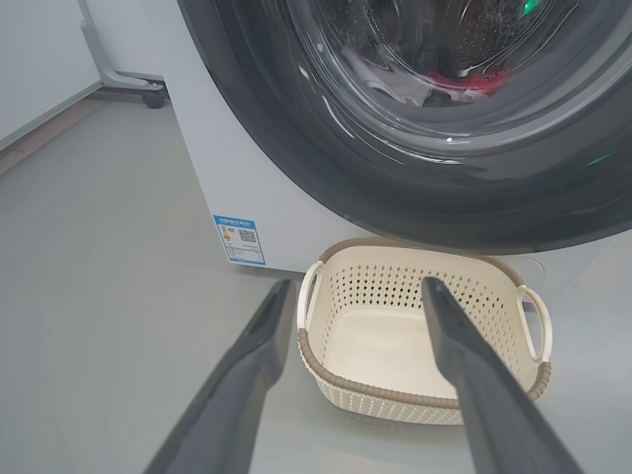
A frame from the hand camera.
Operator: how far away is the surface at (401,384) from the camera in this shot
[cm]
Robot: Depth: 40.8 cm.
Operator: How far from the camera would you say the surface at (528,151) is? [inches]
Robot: Roughly 10.5 in.
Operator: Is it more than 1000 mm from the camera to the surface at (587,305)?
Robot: Nope
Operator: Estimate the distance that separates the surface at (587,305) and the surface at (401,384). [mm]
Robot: Close to 350 mm.
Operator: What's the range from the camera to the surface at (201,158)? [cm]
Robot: The camera is 39.0 cm from the surface at (201,158).
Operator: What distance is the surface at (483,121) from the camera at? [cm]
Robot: The depth is 28.9 cm.
